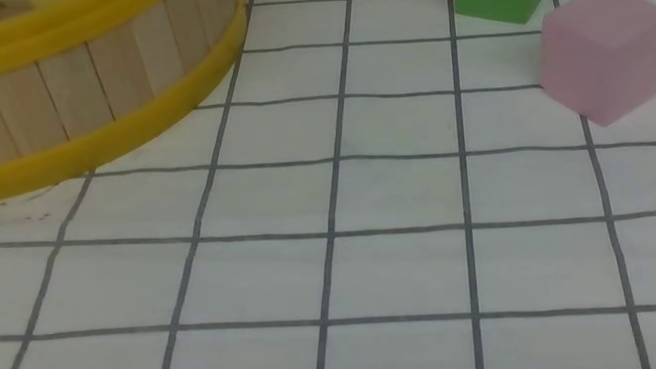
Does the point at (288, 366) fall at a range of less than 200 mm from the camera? No.
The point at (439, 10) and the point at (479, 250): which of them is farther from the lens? The point at (439, 10).
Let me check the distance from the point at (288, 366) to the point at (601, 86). About 157 mm.
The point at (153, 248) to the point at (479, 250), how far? About 114 mm.
